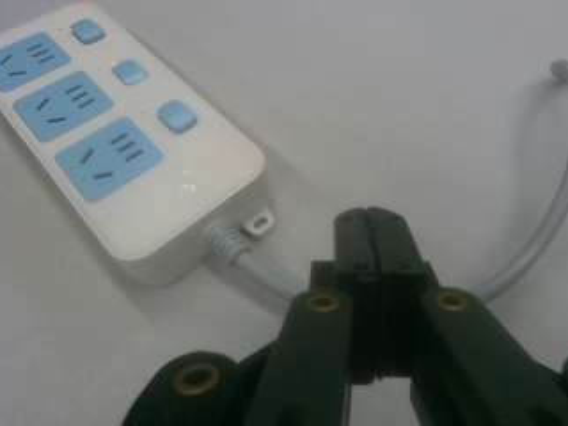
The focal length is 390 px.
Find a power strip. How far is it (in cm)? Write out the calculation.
Location: (153, 164)
Endpoints: (58, 186), (188, 87)
Size in the image = sqrt((188 - 58)^2 + (186 - 87)^2) = 163 px
Actual size: about 7.0 cm
Distance = focal length * actual size / size in the image = 390 * 7.0 / 163 = 16.7 cm
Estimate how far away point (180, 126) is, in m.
0.166
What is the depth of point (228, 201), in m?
0.153
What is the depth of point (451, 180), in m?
0.195
